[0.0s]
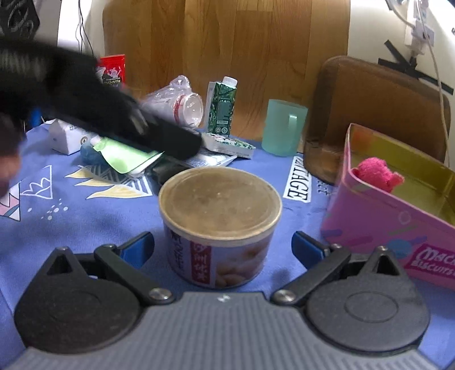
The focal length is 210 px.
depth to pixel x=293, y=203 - 23.0 cm
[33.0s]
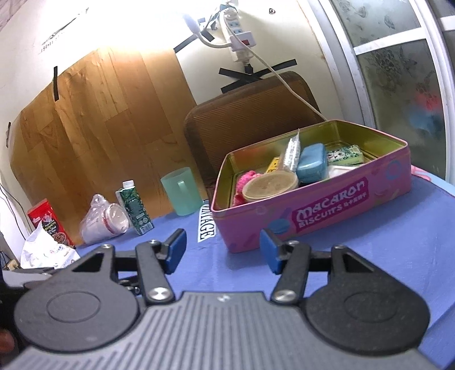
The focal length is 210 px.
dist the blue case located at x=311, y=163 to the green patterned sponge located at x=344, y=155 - 11.2 cm
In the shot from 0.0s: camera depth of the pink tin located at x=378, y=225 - 13.7 cm
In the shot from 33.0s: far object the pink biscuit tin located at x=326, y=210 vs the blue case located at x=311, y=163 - the blue case
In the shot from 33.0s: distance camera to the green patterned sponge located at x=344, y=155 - 35.2 cm
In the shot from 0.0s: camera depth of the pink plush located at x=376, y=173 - 22.1 cm
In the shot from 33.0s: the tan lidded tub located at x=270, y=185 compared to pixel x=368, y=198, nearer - pixel x=368, y=198
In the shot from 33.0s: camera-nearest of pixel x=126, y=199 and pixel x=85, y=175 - pixel x=126, y=199
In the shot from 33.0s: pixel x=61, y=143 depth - 52.5 cm
